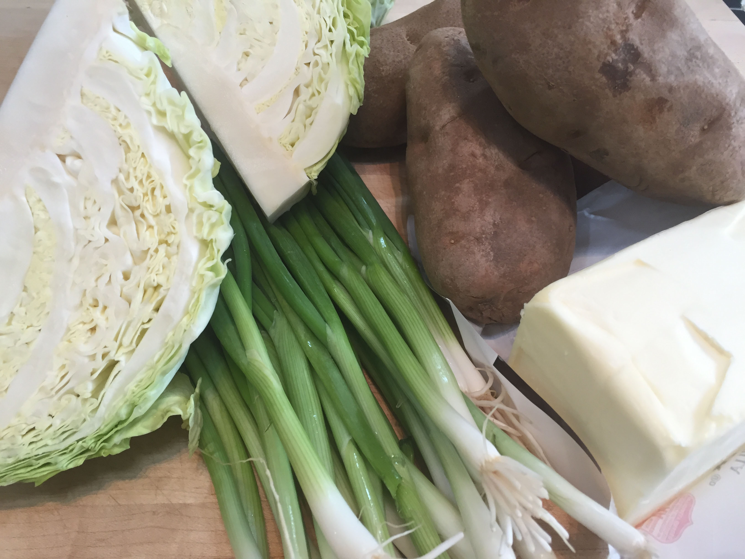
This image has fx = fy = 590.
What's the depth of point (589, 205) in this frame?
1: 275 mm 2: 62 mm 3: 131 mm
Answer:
1
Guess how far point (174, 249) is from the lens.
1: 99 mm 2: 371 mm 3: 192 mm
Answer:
3
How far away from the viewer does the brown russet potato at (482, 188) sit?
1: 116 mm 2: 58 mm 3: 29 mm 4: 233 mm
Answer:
4
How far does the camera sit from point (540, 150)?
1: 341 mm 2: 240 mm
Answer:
2
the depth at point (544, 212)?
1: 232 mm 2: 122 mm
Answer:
1
